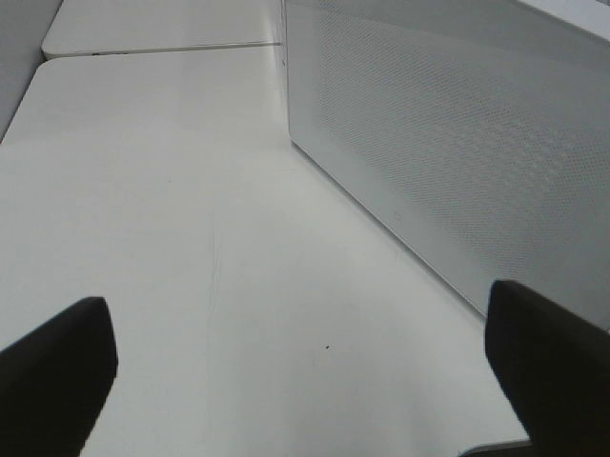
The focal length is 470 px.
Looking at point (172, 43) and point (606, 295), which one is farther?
point (172, 43)

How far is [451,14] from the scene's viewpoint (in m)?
0.287

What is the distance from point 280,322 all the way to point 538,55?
0.273 meters

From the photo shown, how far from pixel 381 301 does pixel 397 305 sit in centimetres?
1.4

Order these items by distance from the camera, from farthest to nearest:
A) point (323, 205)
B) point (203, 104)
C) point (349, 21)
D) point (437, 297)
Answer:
1. point (203, 104)
2. point (323, 205)
3. point (437, 297)
4. point (349, 21)

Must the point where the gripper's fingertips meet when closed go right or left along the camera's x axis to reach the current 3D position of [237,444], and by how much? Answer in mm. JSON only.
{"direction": "left", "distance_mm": 46}

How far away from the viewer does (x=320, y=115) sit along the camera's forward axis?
464 millimetres

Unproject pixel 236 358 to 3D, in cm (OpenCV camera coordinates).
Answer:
(-5.3, 12.1, 38.0)

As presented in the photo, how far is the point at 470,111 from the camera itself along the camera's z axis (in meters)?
0.306

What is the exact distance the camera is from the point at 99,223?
18.80 inches

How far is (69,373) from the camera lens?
9.9 cm

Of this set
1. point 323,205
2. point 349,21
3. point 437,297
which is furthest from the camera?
point 323,205

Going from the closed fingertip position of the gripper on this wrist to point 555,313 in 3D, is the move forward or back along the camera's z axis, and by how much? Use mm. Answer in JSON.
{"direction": "back", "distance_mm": 22}

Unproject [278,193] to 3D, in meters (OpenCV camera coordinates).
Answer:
(-0.026, -0.015, 0.501)

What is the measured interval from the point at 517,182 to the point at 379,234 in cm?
17.8

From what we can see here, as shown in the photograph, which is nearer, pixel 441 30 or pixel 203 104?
pixel 441 30

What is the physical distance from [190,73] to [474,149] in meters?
0.460

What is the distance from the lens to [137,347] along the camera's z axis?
15.25 inches

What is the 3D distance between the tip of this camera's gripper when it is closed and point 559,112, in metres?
0.211

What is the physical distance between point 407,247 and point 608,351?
37.1 centimetres

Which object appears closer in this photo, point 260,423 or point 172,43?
point 260,423

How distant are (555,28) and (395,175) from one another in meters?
0.185

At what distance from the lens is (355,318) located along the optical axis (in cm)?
40.1

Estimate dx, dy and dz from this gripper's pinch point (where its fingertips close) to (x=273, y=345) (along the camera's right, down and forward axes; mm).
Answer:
(-25, 81, 266)

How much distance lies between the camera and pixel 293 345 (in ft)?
1.268

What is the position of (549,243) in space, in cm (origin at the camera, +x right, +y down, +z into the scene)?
(15.6, 2.3, 30.1)

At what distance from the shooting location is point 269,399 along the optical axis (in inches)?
14.07
